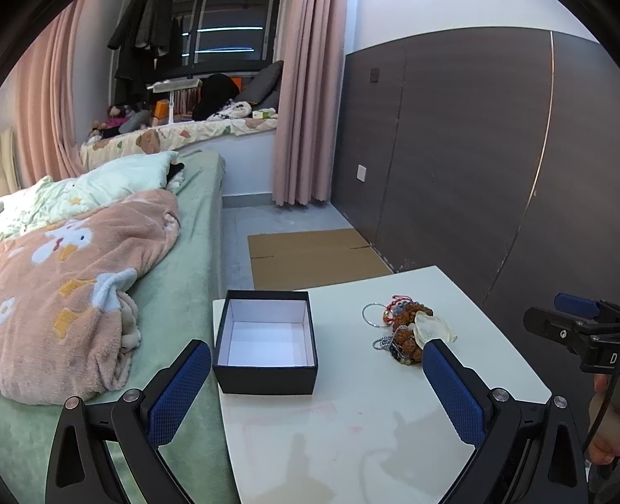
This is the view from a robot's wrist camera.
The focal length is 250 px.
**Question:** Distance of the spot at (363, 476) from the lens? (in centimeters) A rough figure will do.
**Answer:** About 17 cm.

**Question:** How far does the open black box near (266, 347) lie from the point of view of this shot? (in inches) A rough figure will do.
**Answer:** About 12 in.

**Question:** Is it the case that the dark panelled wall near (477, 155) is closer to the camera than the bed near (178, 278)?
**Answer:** No.

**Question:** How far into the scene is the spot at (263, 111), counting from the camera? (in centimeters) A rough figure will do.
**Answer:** About 153 cm.

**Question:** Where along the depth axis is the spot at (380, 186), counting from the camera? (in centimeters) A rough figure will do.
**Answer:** About 129 cm.

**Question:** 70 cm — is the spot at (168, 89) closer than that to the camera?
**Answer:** No.

